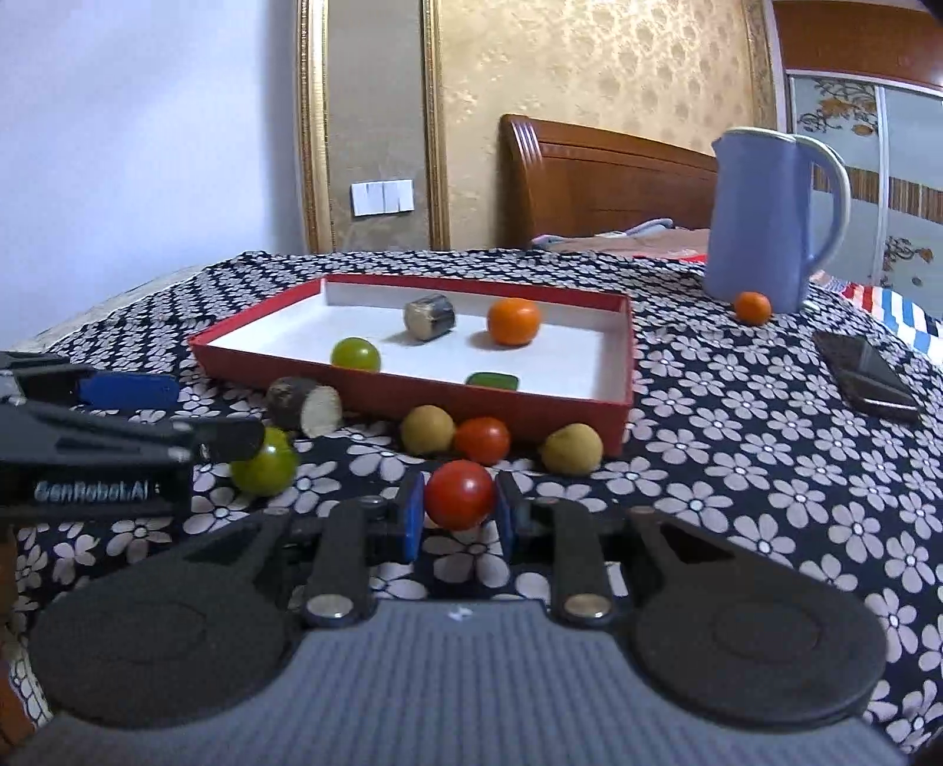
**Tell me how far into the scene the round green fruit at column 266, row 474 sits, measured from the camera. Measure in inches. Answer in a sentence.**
From the lens, the round green fruit at column 266, row 474 is about 7 in away.

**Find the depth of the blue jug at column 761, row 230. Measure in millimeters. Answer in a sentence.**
The depth of the blue jug at column 761, row 230 is 425 mm.

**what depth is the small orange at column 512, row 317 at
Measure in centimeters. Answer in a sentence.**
In this image, the depth of the small orange at column 512, row 317 is roughly 34 cm.

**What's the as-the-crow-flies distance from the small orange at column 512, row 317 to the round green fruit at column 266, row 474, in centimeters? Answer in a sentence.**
The small orange at column 512, row 317 and the round green fruit at column 266, row 474 sit about 22 cm from each other.

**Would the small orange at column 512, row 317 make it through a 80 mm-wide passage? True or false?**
true

